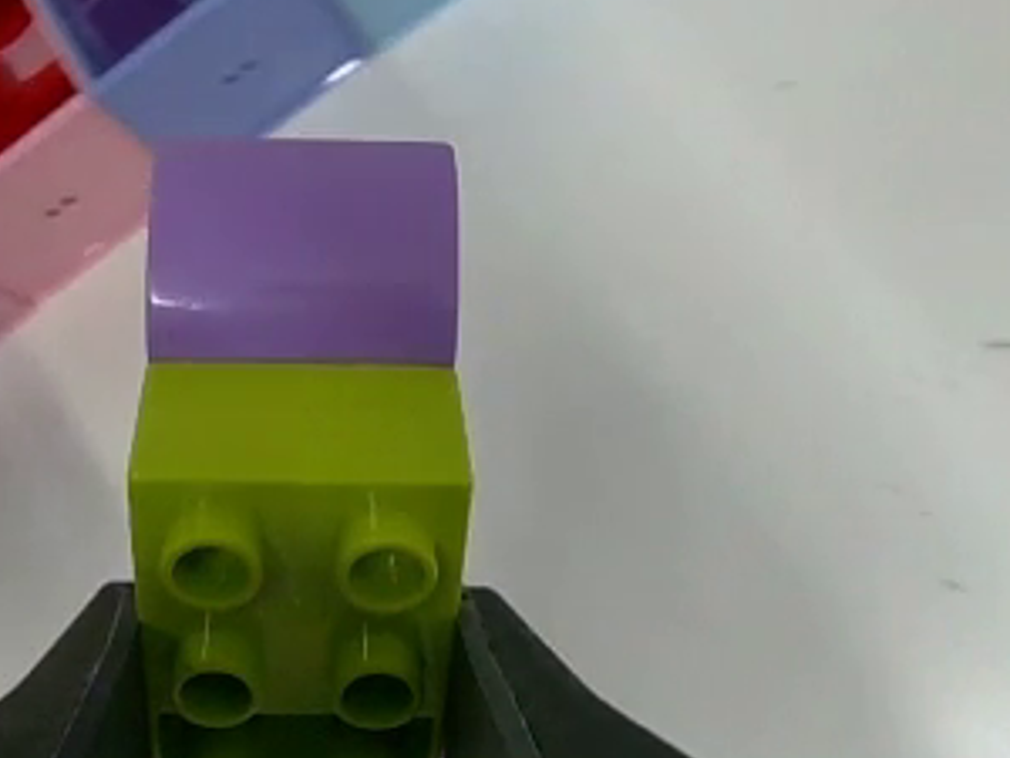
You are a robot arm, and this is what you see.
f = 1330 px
Does the width of the purple lego seen at [294, 250] exceed 2.2 inches?

Nope

With respect to the picture, does the purple lego seen at [294, 250] head down or up to reach the yellow-green lego seen at [294, 490]?

down

